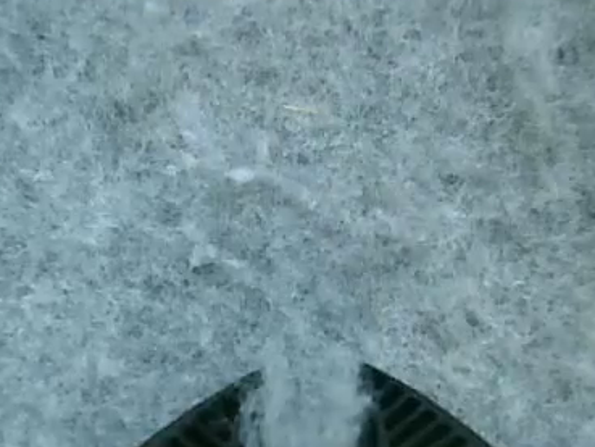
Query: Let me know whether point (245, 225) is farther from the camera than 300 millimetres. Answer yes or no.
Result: No.
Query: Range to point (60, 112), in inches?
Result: Roughly 5.7 inches.
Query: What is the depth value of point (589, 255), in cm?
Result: Somewhere near 13.5 centimetres.
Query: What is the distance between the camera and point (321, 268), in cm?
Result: Around 13.8 centimetres.
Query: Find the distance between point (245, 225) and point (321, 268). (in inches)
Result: Around 0.7 inches, point to point.
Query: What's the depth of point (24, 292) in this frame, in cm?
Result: I'd say 14.2 centimetres.
